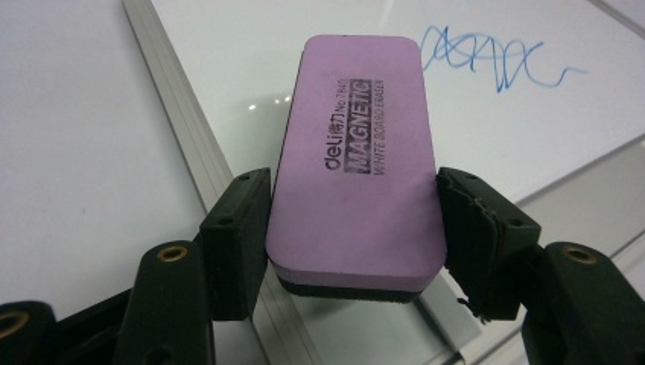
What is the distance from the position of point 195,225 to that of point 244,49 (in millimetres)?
124

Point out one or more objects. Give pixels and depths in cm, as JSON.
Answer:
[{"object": "purple magnetic whiteboard eraser", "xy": [353, 152], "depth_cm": 10.1}, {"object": "blue marker scribble", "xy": [495, 57], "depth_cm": 26.0}]

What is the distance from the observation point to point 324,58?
138 mm

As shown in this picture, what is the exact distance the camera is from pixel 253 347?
127 mm

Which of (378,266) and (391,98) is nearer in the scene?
(378,266)

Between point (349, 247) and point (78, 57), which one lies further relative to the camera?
point (78, 57)

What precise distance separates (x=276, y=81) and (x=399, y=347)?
0.158 meters

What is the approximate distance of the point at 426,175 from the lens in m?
0.097

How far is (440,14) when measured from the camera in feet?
0.921

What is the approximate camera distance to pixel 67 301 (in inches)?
4.92

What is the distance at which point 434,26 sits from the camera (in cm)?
26.8

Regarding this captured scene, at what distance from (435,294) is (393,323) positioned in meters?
0.023

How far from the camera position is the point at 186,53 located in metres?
0.203

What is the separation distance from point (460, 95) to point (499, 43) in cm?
8.9

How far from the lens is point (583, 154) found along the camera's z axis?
8.55 inches

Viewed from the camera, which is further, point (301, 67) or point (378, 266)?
point (301, 67)

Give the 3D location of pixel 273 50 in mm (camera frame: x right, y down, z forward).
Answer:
(-33, -87, 218)

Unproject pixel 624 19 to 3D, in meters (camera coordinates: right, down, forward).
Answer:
(0.310, -0.169, 0.339)
